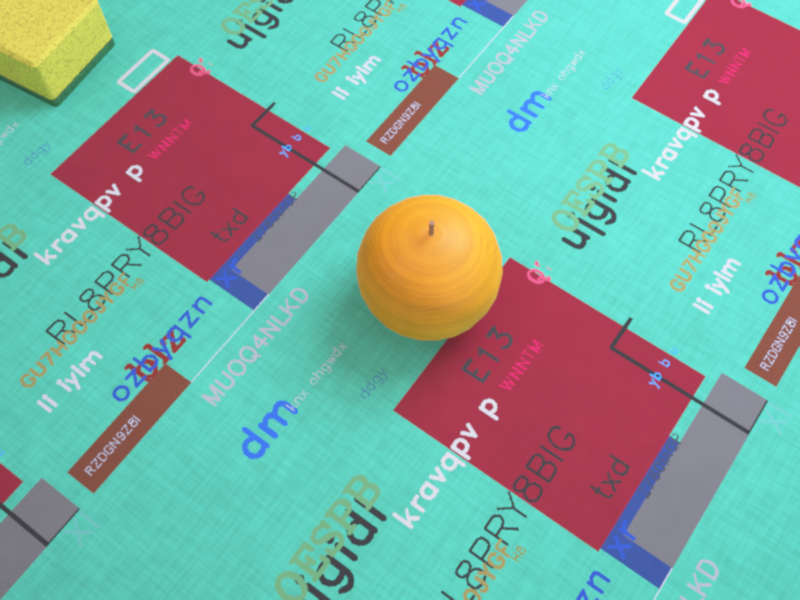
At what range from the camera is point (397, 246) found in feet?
1.41

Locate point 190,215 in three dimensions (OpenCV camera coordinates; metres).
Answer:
(-0.120, -0.048, 0.513)

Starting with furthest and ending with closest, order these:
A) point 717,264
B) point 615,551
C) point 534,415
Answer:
point 717,264
point 534,415
point 615,551

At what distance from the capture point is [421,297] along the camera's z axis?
0.43 meters

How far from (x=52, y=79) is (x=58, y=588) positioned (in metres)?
0.29

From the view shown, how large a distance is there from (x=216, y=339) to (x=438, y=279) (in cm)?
13.2

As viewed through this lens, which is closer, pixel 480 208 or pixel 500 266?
pixel 500 266

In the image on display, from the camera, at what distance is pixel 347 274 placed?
49.6 centimetres

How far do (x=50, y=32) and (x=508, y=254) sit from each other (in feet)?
0.97

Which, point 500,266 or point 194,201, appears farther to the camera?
point 194,201

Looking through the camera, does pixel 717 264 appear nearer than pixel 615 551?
No

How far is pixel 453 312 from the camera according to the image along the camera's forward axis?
0.43 m

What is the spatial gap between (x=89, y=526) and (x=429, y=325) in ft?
0.63

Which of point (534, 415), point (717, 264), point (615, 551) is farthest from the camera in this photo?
point (717, 264)

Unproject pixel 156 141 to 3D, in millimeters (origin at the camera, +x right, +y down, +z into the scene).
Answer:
(-145, -94, 536)

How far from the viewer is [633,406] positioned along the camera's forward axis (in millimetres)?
462

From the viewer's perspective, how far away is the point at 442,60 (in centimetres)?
56.3

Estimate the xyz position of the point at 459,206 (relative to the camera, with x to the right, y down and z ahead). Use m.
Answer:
(0.029, -0.046, 0.443)

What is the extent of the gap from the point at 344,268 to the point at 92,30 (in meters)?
0.22

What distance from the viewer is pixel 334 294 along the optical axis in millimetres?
490

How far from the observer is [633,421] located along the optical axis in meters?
0.46

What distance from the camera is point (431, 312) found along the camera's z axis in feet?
1.41

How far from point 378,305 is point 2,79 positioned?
294 mm
